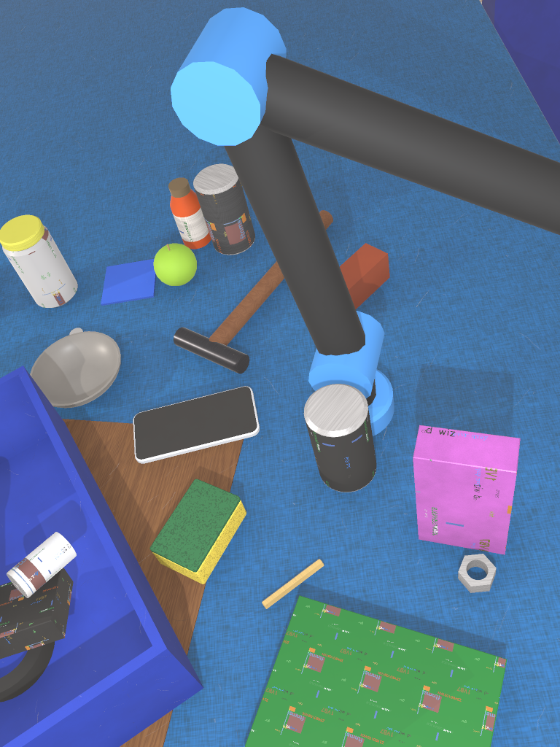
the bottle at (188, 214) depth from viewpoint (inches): 42
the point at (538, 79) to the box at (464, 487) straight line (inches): 56
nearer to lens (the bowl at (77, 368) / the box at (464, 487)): box
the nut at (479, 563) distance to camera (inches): 29
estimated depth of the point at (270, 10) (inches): 61
